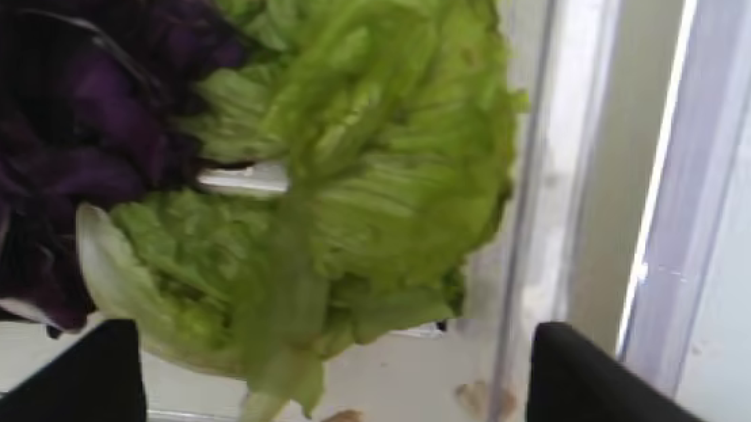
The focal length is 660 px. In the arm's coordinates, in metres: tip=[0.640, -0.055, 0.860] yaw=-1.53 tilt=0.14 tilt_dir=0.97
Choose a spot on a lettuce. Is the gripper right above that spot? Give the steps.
Lettuce: at (347, 144)
Where the gripper would land: (357, 265)
Gap right in the picture: about -0.004 m
Gap up in the picture: about 0.028 m
Picture right, in the arm's axes = (cos(yaw), sin(yaw)) = (cos(-1.53), sin(-1.53)) = (0.041, -0.999)
Picture up, in the arm's axes = (-sin(yaw), cos(yaw)) = (0.999, 0.041)
Move = gap right * picture right + gap up * picture up = -0.004 * (0.041, -0.999) + 0.028 * (0.999, 0.041) = (0.028, 0.005) m
Target = tip + move = (0.640, -0.055) + (0.028, 0.005) = (0.668, -0.050) m
Distance to move = sqrt(0.028^2 + 0.005^2) = 0.028 m
Lined up (within 0.02 m)? 0.028 >= 0.02, so no
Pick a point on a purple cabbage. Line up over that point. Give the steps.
Purple cabbage: at (23, 88)
Where the gripper would land: (357, 265)
Gap right in the picture: about -0.082 m
Gap up in the picture: about 0.041 m
Picture right, in the arm's axes = (cos(yaw), sin(yaw)) = (cos(-1.53), sin(-1.53)) = (0.041, -0.999)
Picture up, in the arm's axes = (-sin(yaw), cos(yaw)) = (0.999, 0.041)
Move = gap right * picture right + gap up * picture up = -0.082 * (0.041, -0.999) + 0.041 * (0.999, 0.041) = (0.038, 0.084) m
Target = tip + move = (0.640, -0.055) + (0.038, 0.084) = (0.678, 0.029) m
Distance to move = sqrt(0.038^2 + 0.084^2) = 0.092 m
Lined up already (within 0.02 m)? 0.092 >= 0.02, so no
